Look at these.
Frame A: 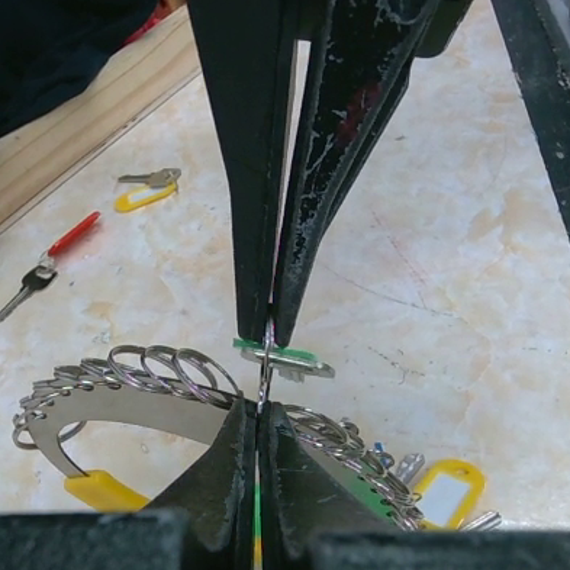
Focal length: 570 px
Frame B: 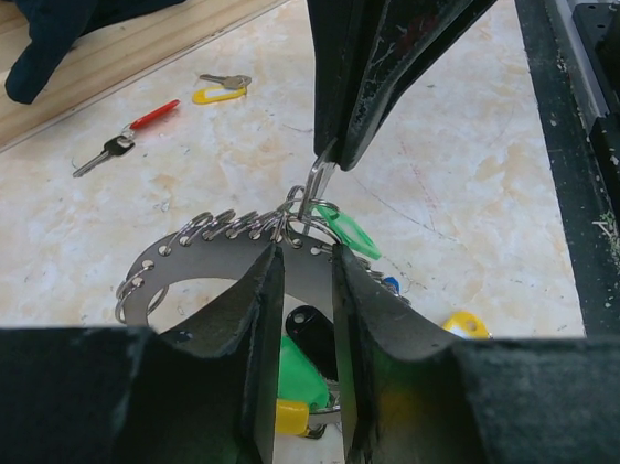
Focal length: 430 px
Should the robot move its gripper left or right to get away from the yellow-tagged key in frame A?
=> Left.
